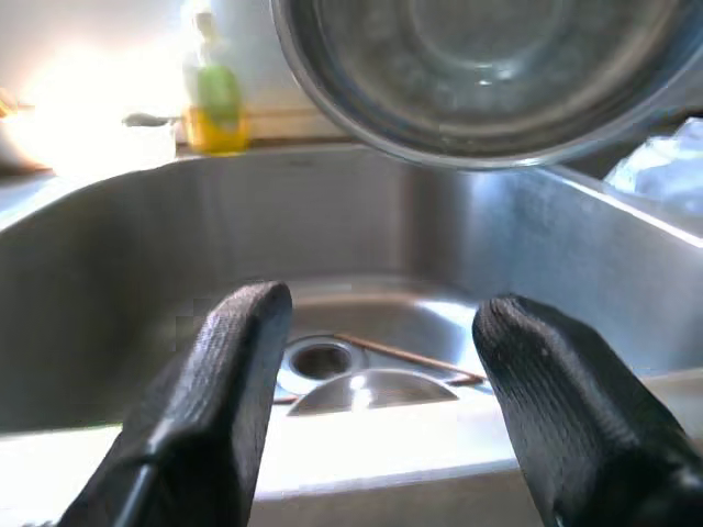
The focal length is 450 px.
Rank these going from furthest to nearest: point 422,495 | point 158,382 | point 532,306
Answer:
point 422,495 > point 532,306 > point 158,382

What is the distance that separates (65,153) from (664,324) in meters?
0.574

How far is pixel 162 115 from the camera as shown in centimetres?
56.1

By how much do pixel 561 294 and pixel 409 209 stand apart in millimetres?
214

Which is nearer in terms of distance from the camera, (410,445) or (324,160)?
(410,445)

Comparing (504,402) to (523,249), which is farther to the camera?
(523,249)

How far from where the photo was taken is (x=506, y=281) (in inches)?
19.16

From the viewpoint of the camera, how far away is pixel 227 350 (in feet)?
0.221

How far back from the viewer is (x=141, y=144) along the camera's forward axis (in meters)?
0.504

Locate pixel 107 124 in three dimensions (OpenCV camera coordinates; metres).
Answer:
(-0.277, -0.157, 0.499)

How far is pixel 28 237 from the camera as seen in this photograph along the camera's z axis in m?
0.326

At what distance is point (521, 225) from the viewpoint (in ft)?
1.498

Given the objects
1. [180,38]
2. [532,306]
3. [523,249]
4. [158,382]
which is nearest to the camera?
[158,382]

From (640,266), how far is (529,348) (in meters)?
0.292

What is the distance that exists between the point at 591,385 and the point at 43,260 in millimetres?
385

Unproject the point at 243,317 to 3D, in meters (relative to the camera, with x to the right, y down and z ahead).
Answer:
(-0.019, 0.009, 0.076)

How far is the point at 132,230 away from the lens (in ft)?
1.500

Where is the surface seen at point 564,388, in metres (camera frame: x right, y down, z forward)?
(0.032, 0.019, 0.067)

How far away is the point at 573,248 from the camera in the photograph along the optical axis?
0.385 m

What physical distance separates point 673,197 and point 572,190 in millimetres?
94

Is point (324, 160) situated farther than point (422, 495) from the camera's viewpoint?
Yes

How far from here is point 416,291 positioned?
57.5 cm

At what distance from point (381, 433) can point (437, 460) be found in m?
0.019
